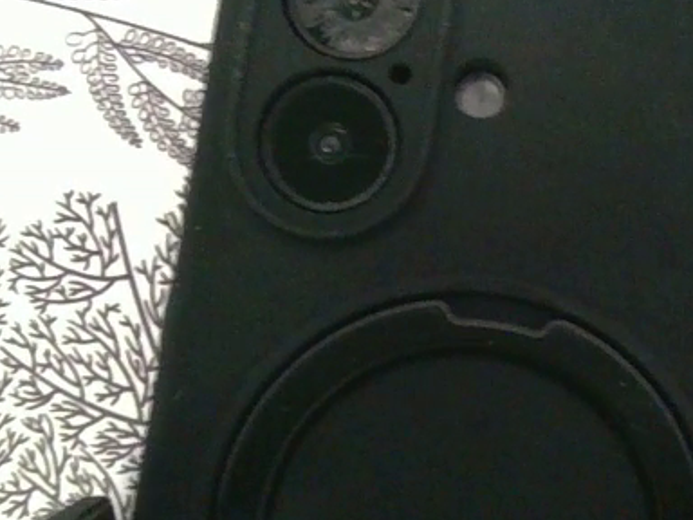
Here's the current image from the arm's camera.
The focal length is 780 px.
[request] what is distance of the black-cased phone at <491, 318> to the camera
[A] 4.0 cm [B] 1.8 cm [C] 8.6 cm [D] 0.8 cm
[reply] [C]
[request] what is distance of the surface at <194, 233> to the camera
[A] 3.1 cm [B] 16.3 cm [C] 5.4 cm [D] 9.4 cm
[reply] [D]
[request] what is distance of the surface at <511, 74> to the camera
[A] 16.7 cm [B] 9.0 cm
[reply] [B]
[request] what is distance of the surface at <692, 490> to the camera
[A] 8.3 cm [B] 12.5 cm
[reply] [A]
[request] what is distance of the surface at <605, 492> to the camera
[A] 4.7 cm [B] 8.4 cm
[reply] [B]
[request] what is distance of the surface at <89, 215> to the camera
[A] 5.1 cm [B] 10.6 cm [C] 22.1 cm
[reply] [B]
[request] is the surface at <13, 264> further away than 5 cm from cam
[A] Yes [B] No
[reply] [A]
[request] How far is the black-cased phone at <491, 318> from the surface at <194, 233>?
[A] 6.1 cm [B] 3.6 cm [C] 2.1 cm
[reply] [B]
